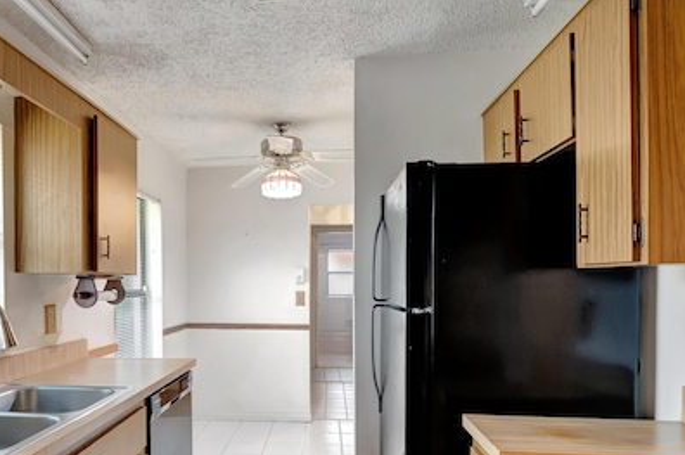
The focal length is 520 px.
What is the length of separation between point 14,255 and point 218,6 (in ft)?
4.61

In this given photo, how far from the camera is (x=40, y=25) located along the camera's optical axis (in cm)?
196

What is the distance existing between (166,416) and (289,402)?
2.58m

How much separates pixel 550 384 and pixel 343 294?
679 centimetres

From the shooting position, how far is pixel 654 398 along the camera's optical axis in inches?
70.1

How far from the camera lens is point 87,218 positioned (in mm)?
2243

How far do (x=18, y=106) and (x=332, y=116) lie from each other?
2.00m

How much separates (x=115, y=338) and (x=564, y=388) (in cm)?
267

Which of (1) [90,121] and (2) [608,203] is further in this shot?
(1) [90,121]

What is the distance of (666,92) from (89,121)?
6.94 ft

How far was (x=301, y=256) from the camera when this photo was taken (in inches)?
189

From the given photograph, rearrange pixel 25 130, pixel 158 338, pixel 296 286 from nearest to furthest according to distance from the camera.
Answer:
pixel 25 130 → pixel 158 338 → pixel 296 286

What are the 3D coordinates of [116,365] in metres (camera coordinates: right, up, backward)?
(-1.12, -0.69, -2.41)

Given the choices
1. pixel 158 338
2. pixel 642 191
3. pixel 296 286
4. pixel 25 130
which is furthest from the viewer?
pixel 296 286

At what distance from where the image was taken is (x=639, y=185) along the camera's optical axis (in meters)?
1.45

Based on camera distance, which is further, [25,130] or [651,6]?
[25,130]

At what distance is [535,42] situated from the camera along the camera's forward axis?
277 centimetres

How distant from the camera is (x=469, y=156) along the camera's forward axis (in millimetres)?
2807

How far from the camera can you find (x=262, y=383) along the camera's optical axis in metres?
4.70

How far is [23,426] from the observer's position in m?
1.57

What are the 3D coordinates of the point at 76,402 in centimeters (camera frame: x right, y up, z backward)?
(-107, -70, -192)

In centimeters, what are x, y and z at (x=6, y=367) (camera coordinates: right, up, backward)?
(-143, -59, -198)
